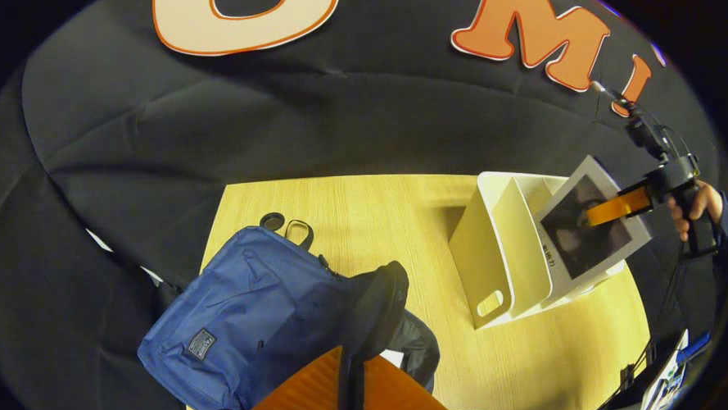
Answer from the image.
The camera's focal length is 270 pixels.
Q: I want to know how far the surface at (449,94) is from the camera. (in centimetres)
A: 43.8 centimetres
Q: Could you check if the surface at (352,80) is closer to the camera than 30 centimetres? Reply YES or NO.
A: NO
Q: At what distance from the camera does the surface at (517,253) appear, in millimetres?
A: 444 millimetres
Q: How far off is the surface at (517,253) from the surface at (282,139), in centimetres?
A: 54.0 centimetres
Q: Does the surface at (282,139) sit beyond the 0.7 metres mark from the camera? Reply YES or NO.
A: NO
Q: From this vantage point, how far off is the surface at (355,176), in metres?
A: 0.679 metres
